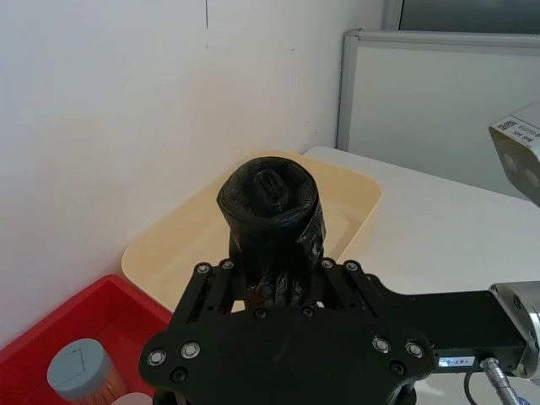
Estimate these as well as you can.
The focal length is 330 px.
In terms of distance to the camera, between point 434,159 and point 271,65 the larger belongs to point 434,159.
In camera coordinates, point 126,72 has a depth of 37.3 centimetres.
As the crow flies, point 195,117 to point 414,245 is 38.8 centimetres.
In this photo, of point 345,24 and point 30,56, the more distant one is point 345,24.
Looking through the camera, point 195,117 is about 47.7 centimetres away.
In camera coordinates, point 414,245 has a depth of 52.5 centimetres.
